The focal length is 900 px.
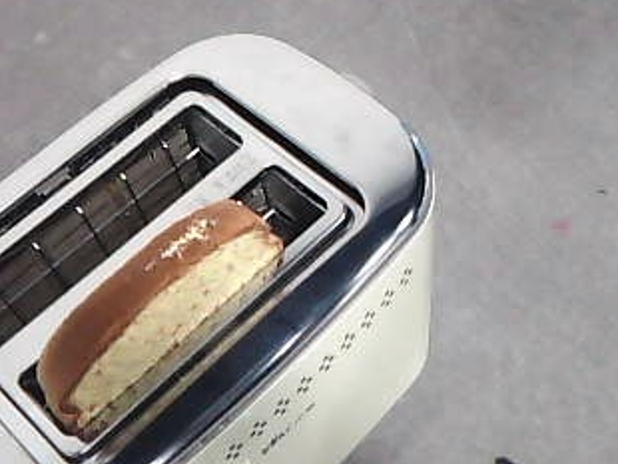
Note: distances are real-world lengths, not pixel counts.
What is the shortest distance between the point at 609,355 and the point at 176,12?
41.1 centimetres

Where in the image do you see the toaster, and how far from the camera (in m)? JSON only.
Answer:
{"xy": [282, 413], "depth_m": 0.372}

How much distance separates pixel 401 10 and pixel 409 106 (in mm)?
91

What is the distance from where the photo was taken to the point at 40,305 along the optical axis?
0.408 metres

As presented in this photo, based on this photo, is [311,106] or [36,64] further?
[36,64]

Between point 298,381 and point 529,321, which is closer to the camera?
point 298,381

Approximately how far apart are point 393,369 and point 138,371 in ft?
0.560

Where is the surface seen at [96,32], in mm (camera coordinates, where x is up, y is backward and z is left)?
(151, -707, 162)

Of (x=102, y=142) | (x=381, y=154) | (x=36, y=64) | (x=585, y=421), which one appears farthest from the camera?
(x=36, y=64)

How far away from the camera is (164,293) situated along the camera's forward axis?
31.0 centimetres

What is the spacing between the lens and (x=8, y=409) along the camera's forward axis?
34.2 cm

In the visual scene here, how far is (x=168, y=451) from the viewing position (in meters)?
0.327

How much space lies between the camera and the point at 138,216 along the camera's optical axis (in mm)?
432

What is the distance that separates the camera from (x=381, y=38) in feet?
2.212

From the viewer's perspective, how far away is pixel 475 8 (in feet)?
2.232

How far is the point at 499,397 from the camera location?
513 mm

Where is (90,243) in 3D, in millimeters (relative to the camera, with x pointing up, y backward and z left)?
(-6, -420, 101)
